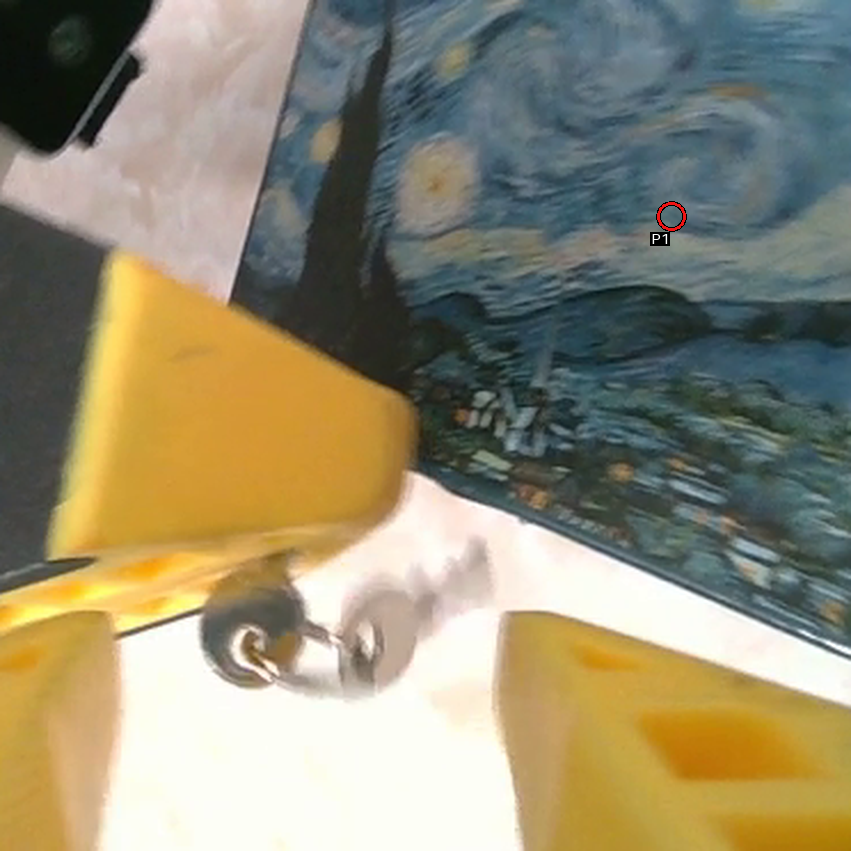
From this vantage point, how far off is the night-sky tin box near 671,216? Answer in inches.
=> ~6.3 inches.
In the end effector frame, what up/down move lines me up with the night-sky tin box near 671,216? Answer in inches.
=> 0.7 inches up.
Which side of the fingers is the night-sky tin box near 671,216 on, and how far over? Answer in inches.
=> 2.6 inches to the right.
